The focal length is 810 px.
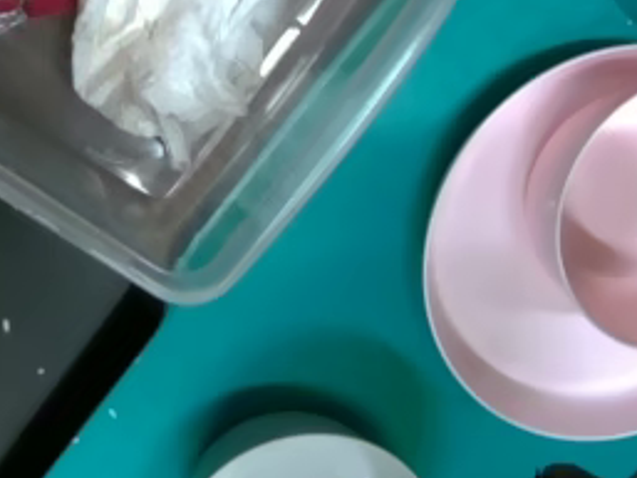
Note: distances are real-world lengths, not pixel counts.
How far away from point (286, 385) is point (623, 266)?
17.0cm

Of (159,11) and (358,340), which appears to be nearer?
(159,11)

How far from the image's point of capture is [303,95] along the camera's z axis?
0.352m

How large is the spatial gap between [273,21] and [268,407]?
18.3 centimetres

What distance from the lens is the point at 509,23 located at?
1.256 ft

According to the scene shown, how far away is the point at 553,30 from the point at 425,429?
0.200 m

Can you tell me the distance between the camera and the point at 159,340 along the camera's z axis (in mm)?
374

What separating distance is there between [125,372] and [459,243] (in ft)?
0.545

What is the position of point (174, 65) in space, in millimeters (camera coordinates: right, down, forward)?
(-56, -68, 310)

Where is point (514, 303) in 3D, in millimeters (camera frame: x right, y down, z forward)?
(90, 30, 415)

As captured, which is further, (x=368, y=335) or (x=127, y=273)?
(x=368, y=335)

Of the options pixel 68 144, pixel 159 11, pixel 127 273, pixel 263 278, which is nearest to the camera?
pixel 127 273

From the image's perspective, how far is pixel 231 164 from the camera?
353mm

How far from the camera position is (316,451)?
1.300ft

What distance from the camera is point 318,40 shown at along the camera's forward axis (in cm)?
35.2

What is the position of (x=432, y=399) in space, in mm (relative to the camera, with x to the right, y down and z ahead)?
(53, 79, 422)

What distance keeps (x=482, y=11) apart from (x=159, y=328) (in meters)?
0.202

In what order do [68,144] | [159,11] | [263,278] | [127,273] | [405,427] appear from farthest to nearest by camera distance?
[405,427]
[263,278]
[68,144]
[159,11]
[127,273]

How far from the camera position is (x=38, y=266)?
0.350 meters

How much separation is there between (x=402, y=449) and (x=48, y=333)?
0.187 meters

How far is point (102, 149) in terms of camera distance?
1.123 ft

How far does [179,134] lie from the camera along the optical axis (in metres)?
0.323
